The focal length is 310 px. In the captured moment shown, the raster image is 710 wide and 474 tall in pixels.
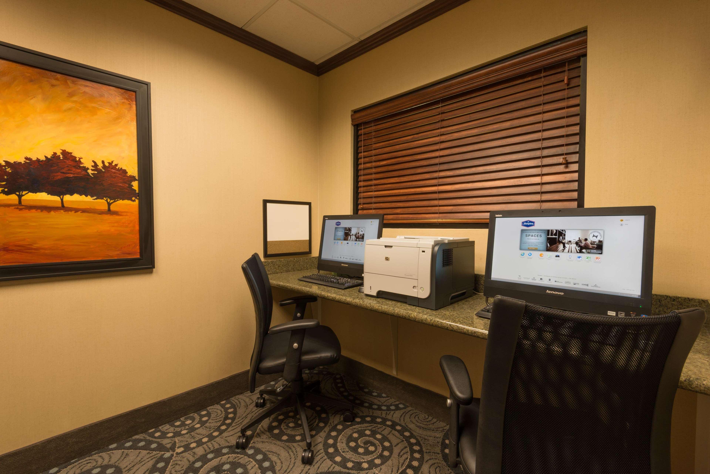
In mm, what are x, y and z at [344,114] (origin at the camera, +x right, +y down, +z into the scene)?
(-90, -1048, 2623)

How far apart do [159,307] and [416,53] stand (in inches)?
94.3

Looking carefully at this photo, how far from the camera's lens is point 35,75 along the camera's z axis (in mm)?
1514

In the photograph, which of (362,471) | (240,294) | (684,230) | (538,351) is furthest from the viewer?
(240,294)

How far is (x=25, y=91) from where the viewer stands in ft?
4.87

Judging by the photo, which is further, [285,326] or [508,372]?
[285,326]

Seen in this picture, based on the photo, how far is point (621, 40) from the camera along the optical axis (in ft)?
4.61

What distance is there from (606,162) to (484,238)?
69 centimetres

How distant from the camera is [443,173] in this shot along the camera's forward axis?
208 cm

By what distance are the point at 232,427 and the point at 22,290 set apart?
132 cm

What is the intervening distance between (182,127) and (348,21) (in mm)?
1344

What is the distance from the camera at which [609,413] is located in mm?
750

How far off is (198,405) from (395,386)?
135 centimetres

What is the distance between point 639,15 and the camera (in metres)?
1.37

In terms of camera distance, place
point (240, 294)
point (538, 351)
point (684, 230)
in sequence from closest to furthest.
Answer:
point (538, 351) < point (684, 230) < point (240, 294)

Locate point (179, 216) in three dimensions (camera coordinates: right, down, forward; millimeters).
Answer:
(-1141, -131, 1983)

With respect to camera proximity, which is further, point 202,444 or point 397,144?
point 397,144

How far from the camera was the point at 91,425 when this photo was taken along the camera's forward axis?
5.52 ft

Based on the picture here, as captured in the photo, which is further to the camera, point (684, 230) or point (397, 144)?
point (397, 144)

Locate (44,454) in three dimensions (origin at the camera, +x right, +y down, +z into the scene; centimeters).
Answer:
(-157, 110, 154)

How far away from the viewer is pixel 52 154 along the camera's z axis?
154 cm

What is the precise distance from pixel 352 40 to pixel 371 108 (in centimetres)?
53

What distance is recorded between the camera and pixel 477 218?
1.92m
